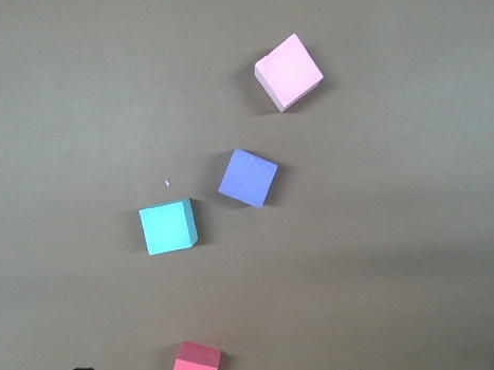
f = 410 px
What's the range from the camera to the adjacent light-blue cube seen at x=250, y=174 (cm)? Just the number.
52.3
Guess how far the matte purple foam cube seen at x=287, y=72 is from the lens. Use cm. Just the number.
49.7
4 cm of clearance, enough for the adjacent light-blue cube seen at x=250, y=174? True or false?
false
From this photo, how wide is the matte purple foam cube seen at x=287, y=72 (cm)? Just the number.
6.6
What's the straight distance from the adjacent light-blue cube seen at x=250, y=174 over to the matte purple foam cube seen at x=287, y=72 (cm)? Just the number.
13.2
